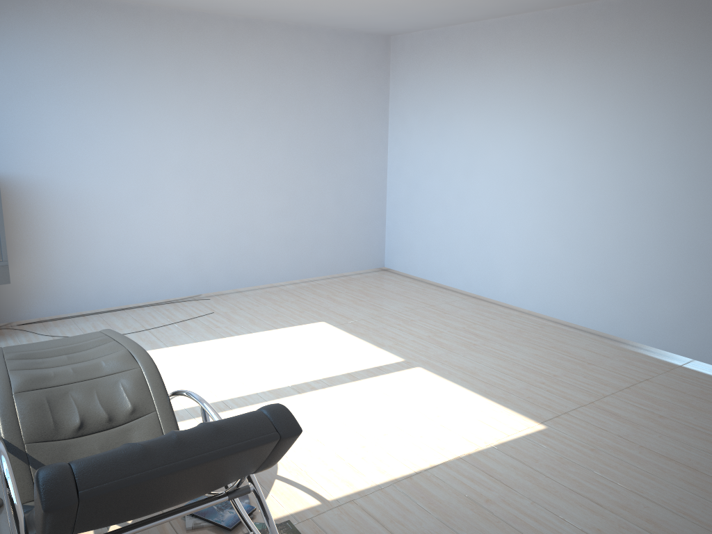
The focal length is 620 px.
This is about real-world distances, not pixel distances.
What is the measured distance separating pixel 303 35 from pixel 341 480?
5.17 meters

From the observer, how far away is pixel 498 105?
632 centimetres

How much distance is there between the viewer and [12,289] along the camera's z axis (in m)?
5.61

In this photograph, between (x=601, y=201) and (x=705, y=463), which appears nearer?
(x=705, y=463)

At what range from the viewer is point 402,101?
24.7 feet

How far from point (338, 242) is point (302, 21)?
258cm

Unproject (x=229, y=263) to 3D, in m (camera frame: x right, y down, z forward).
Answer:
(-1.41, -0.03, 6.84)

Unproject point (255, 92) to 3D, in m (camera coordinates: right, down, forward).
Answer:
(-1.08, -1.88, 6.64)

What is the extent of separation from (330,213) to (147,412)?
488 cm

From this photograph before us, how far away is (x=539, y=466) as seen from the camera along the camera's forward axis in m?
3.45

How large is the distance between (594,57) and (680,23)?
749 mm

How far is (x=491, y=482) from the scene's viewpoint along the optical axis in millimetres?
3286

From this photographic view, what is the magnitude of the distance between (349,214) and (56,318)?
3.50 meters

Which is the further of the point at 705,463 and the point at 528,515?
the point at 705,463

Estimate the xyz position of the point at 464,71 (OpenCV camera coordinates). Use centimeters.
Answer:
(117, -210, 665)

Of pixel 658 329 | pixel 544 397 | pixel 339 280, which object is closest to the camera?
pixel 544 397

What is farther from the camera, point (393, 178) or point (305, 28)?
point (393, 178)

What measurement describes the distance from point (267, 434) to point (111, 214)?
15.6ft

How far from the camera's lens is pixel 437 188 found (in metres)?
7.20

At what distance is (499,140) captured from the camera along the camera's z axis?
6.37 metres

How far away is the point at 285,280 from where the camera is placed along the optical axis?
7.31m

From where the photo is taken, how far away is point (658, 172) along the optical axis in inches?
199

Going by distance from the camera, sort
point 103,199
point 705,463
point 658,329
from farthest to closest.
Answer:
point 103,199, point 658,329, point 705,463
